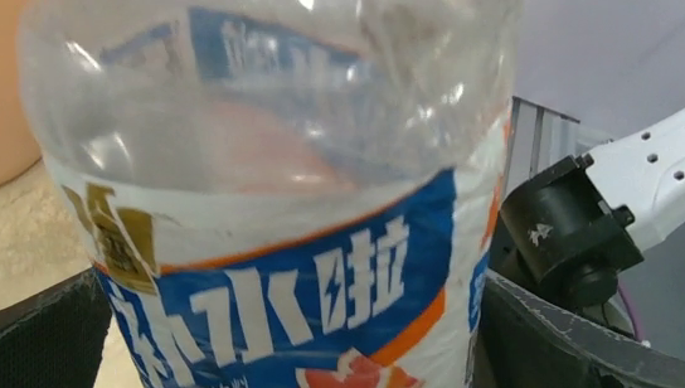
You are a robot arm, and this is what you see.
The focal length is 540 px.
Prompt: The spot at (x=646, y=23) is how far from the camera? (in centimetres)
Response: The spot at (x=646, y=23) sits 57 centimetres from the camera.

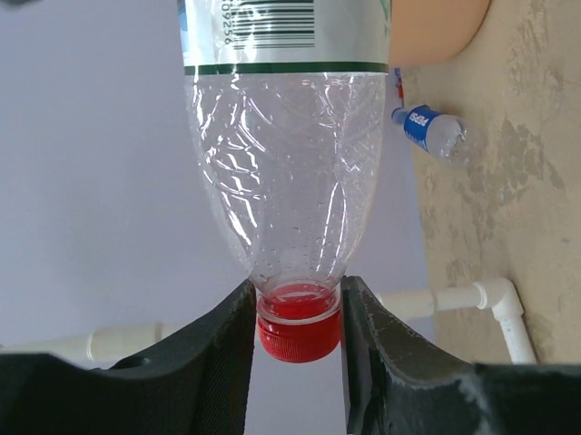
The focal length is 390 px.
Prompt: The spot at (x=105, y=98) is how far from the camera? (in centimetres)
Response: The spot at (x=105, y=98) sits 66 centimetres from the camera.

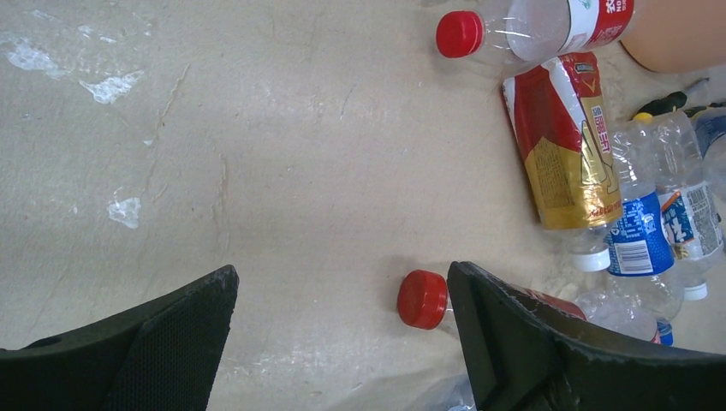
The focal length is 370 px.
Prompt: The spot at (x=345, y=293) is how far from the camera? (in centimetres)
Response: The spot at (x=345, y=293) sits 26 centimetres from the camera.

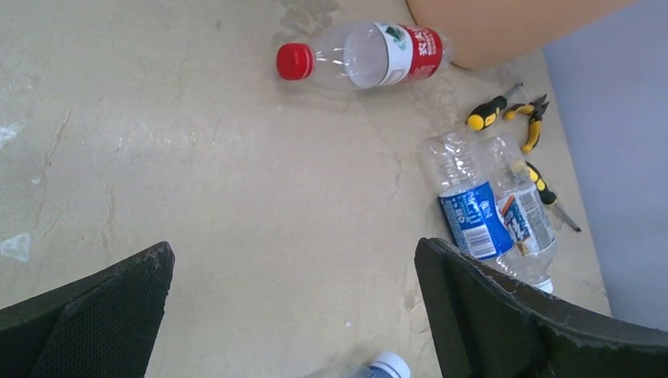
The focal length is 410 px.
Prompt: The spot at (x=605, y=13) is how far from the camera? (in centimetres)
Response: The spot at (x=605, y=13) sits 43 centimetres from the camera.

